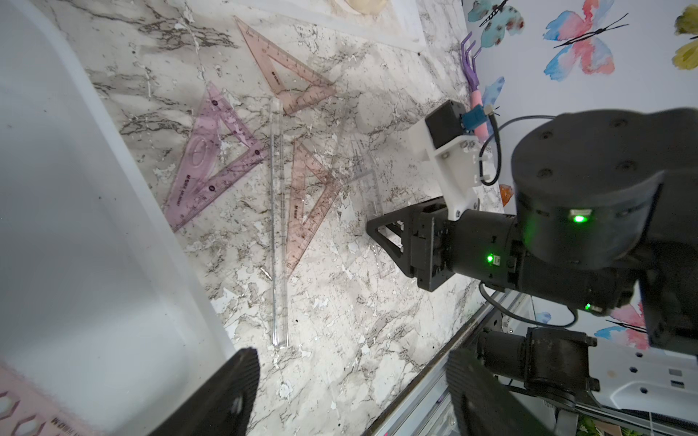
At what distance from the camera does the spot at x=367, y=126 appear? Looks like 31.9 cm.
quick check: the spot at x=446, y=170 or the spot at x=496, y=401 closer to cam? The spot at x=496, y=401 is closer.
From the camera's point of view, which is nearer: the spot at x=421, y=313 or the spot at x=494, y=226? That's the spot at x=494, y=226.
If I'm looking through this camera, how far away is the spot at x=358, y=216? Its depth is about 29.2 cm.
